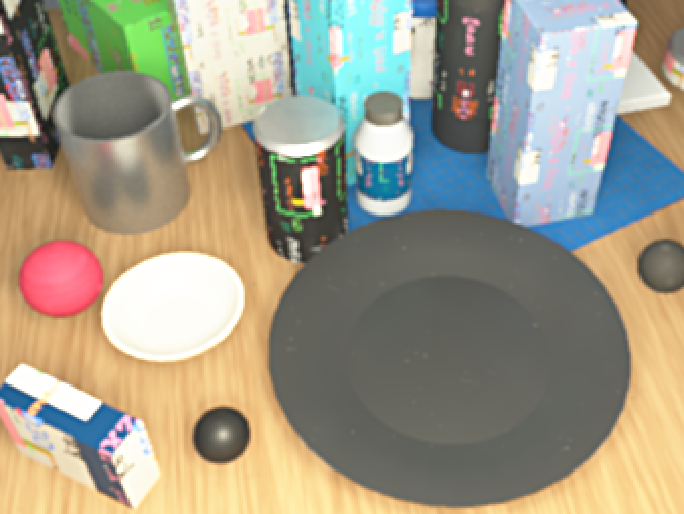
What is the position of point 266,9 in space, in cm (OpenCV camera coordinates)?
(-6.5, -21.1, 74.7)

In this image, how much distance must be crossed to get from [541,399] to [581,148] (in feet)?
0.657

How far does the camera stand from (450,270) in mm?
687

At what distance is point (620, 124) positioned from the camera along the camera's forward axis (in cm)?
80.8

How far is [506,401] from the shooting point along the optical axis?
1.989ft

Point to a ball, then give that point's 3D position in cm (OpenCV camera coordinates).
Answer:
(221, 436), at (-7.4, 11.2, 56.8)

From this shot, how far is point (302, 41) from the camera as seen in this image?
0.695 metres

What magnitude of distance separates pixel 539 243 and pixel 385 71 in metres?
0.184

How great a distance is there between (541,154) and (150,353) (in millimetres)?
323

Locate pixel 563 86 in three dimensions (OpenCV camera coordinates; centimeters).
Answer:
(16.0, -12.3, 61.7)

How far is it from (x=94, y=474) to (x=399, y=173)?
0.315 meters

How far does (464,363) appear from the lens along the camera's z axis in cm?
62.9

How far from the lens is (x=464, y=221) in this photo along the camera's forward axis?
70.0 centimetres

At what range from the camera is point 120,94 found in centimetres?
73.6

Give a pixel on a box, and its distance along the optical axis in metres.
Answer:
[557,96], 0.623 metres

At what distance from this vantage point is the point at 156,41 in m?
0.792

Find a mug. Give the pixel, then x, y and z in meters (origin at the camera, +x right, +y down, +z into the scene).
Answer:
(136, 164), at (-0.155, -0.071, 0.686)
